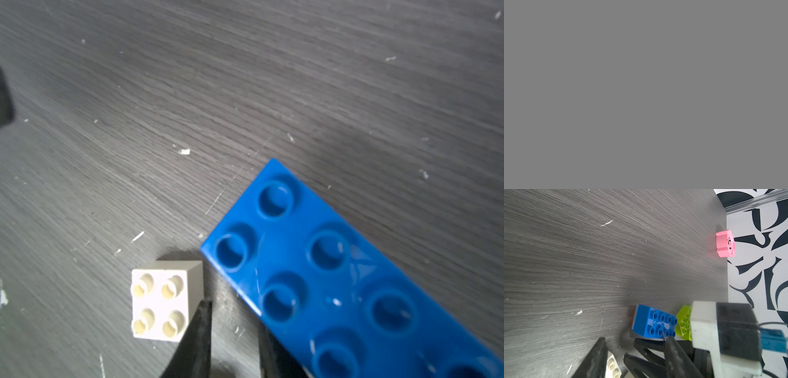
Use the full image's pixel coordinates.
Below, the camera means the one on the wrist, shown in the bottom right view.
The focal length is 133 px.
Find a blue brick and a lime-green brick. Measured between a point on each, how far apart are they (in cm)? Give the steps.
Blue brick: at (655, 323), depth ≈ 17.4 cm
Lime-green brick: at (685, 323), depth ≈ 28.8 cm
Gap across the image ≈ 9.3 cm
Depth gap = 28.8 − 17.4 = 11.4 cm
Distance = √(gap across the image² + depth gap²) = √(9.3² + 11.4²) = 14.7 cm
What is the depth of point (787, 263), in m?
0.548
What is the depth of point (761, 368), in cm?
9.3
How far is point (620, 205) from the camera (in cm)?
20.8
